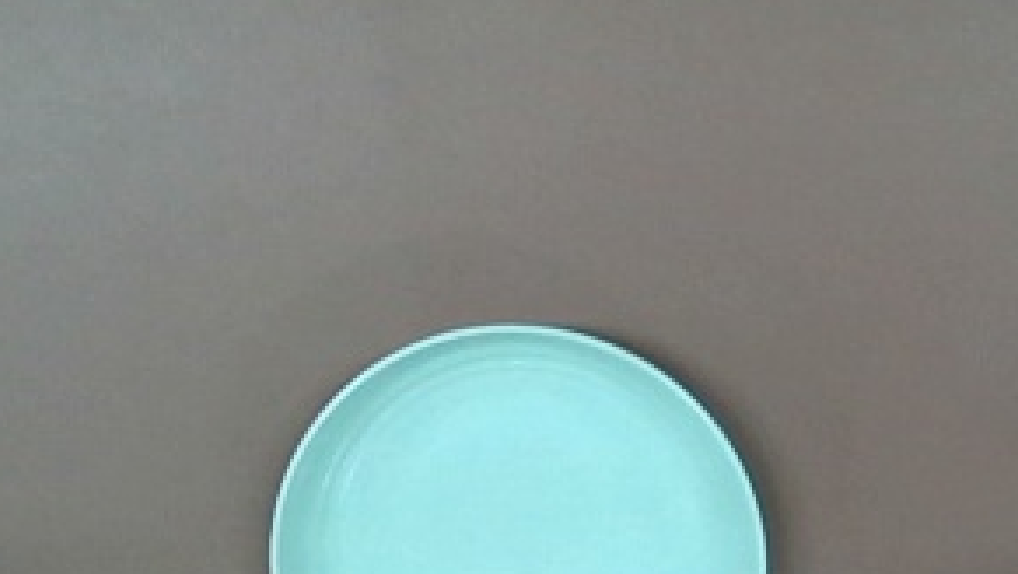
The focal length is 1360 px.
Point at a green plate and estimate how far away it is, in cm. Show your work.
Pixel: (519, 565)
Opposite edges: (271, 565), (767, 565)
Apparent span = 767 - 271 = 496 px
Actual span ≈ 19.9 cm
Distance from the camera = focal length × actual span / apparent span = 1360 × 19.9 / 496 = 54.6 cm
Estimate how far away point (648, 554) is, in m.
0.56
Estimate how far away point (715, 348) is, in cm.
54.4
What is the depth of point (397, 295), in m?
0.55
